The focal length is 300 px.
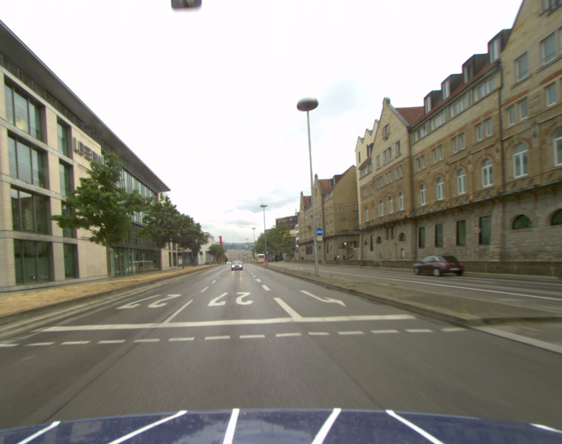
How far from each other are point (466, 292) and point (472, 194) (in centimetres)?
1923

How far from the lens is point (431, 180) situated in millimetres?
35381

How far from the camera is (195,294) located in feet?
46.2

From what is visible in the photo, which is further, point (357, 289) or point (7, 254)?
point (7, 254)

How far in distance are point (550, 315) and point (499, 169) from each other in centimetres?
2197

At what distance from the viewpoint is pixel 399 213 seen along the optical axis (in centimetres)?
4051

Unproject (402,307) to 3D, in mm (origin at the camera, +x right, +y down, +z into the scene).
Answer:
(3385, 2500, 8973)

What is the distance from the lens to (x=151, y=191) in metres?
51.4

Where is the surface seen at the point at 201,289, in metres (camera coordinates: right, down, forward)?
(-4.69, 3.89, 16.48)

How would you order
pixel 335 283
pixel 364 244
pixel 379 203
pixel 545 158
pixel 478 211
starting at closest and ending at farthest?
pixel 335 283 → pixel 545 158 → pixel 478 211 → pixel 379 203 → pixel 364 244

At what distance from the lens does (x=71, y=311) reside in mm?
8572

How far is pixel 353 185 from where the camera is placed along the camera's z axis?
6894 cm

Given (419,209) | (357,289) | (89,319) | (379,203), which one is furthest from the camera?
(379,203)

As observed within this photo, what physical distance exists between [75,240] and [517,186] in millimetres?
36044

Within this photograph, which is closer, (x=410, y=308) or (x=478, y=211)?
(x=410, y=308)

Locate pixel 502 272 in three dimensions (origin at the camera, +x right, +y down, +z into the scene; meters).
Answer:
(13.74, 3.37, 21.16)

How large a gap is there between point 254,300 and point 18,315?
7757 millimetres

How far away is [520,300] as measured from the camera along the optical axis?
1115cm

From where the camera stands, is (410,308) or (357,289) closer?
(410,308)

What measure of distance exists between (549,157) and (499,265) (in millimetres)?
8100

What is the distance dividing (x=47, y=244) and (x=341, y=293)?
22711 millimetres

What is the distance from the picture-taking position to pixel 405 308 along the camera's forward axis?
873 centimetres

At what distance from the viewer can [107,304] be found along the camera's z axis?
10.5 m
